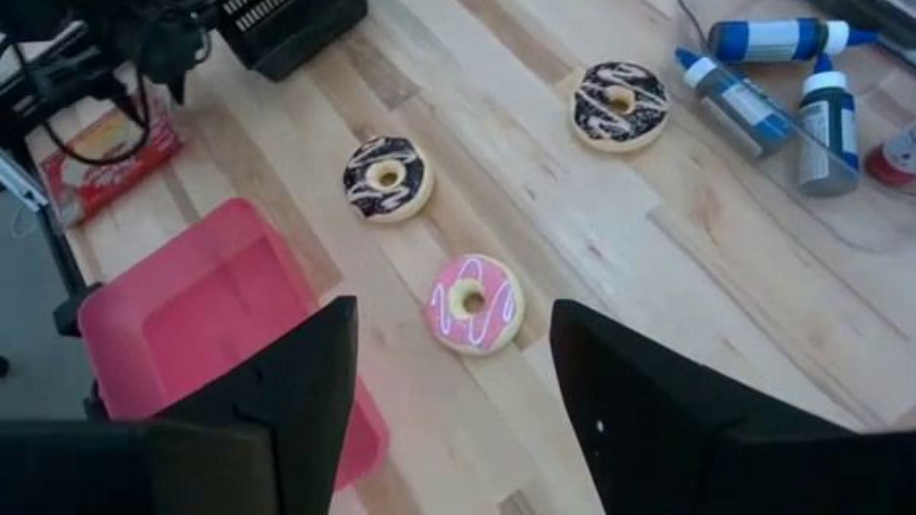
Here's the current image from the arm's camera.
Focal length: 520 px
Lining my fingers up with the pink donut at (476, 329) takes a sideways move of 4.3 centimetres right.
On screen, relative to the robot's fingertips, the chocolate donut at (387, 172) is higher.
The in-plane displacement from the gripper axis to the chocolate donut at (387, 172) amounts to 3.1 centimetres left and 6.2 centimetres down.
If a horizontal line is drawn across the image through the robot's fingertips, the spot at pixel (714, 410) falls below it.
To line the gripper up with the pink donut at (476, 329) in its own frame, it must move 16.2 centimetres down.
